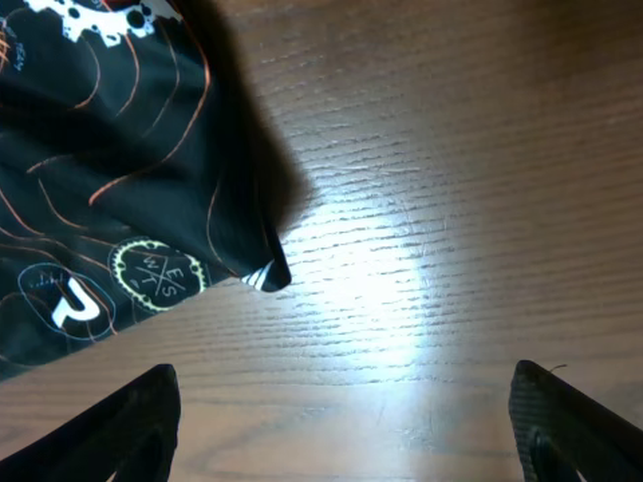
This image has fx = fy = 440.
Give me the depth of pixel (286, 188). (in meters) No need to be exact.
Looks like 0.17 meters.
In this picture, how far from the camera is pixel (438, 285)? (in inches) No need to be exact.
Somewhere near 7 inches.
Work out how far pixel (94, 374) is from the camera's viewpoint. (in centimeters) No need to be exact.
24 centimeters.
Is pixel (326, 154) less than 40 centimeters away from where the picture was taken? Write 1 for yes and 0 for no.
1
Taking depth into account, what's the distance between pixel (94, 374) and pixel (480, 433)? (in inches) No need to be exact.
approx 8 inches
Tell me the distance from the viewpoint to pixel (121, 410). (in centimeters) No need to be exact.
I'd estimate 7 centimeters.
